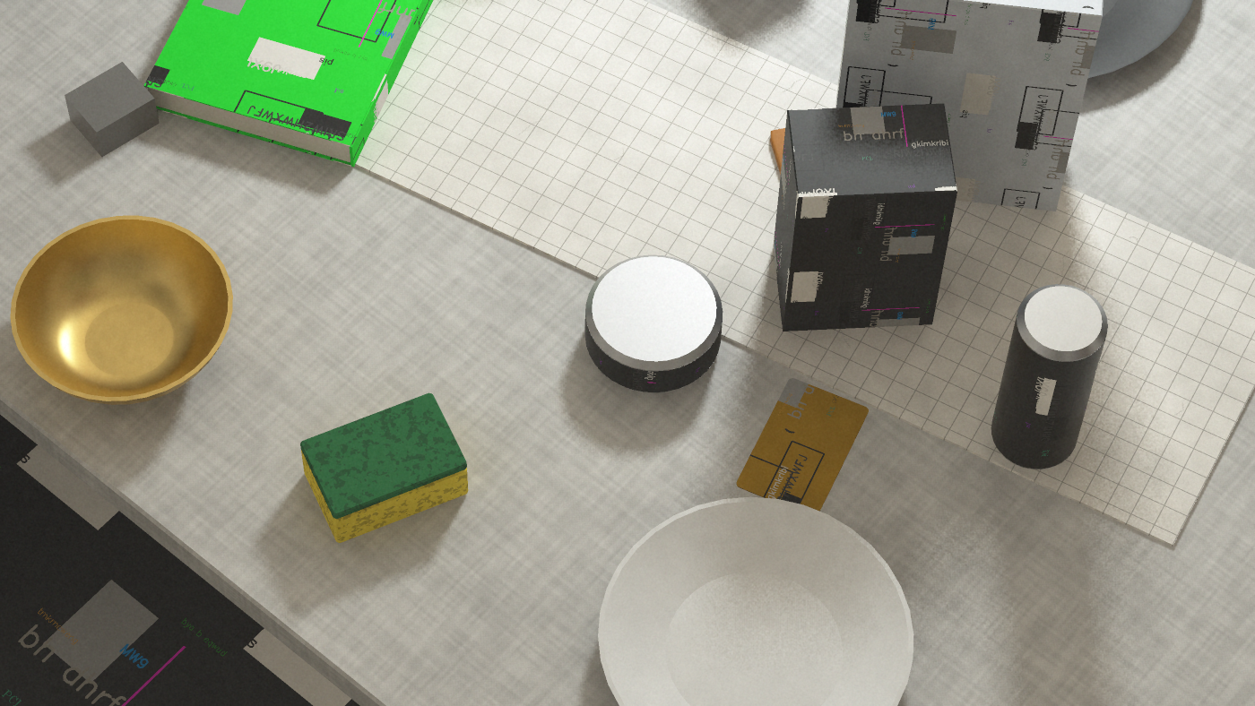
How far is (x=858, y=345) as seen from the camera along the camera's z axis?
1941 mm

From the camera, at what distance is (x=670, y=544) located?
1844 mm

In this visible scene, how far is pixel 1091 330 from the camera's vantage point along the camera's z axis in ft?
5.874

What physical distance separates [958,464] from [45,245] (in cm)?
58.1

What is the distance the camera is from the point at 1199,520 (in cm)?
188.1

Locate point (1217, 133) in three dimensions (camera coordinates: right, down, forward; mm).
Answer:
(388, -145, 2036)

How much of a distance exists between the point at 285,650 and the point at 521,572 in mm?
785

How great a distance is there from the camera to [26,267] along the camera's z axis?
191.3 cm

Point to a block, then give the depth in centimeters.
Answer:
[112, 108], 199.6 centimeters

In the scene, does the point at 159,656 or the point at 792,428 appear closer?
the point at 792,428

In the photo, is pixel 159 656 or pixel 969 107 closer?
pixel 969 107

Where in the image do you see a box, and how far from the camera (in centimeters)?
(863,216), 184.0 centimeters

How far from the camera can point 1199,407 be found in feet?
6.303

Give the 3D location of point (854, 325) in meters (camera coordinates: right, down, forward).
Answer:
(0.143, -0.017, 1.944)

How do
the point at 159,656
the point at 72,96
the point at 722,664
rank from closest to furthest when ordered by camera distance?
the point at 722,664 → the point at 72,96 → the point at 159,656

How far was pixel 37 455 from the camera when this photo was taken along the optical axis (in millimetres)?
2693

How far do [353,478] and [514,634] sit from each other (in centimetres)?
13.3

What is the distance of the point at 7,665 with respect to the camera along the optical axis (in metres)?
2.586

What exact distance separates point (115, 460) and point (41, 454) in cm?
82.8
